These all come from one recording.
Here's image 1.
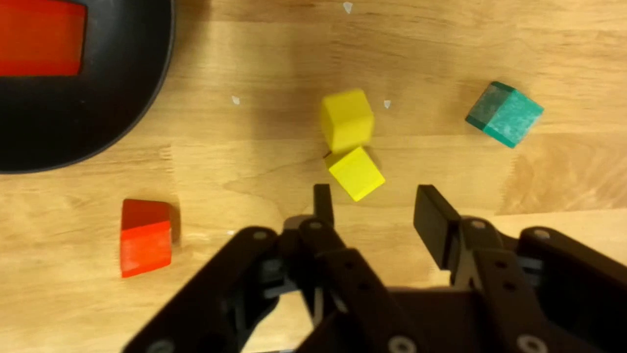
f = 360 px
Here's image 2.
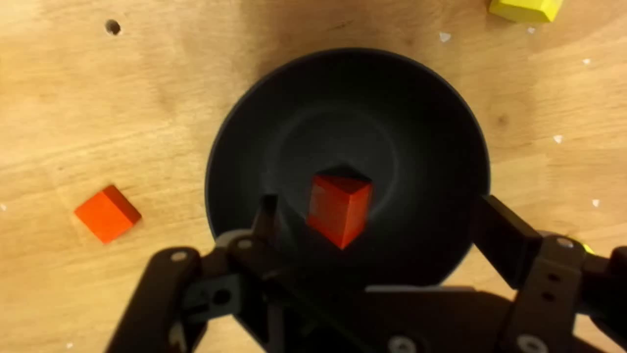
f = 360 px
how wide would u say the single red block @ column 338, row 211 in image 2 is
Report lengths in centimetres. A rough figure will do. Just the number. 4
